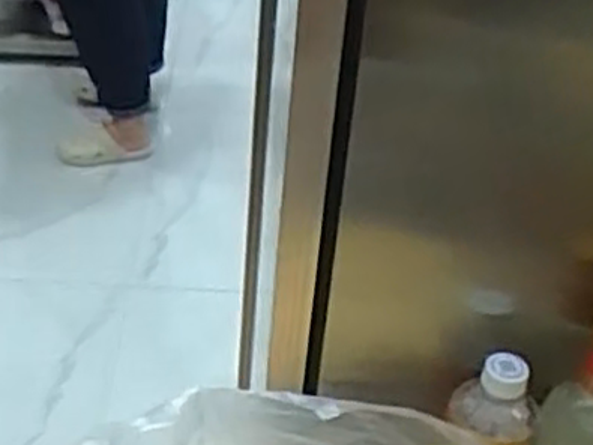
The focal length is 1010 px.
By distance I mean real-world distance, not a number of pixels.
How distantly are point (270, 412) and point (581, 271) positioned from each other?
34.0 centimetres

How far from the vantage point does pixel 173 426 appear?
0.524 meters

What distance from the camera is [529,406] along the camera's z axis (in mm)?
766

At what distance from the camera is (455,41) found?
127.6 cm

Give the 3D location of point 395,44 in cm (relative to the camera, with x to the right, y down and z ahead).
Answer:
(11.5, -20.8, 121.0)

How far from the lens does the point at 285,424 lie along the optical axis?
0.553 metres

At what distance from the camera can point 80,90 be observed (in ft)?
9.389

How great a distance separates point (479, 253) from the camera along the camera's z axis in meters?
0.939

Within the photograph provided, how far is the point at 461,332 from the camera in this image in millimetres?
793

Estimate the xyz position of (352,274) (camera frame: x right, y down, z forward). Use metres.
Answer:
(0.047, 0.045, 0.881)

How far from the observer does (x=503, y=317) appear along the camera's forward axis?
77.7 centimetres

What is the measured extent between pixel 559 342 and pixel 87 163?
1995 mm

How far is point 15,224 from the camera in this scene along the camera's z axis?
2.506m

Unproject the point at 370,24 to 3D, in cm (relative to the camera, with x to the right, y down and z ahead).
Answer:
(8.0, -22.0, 114.6)
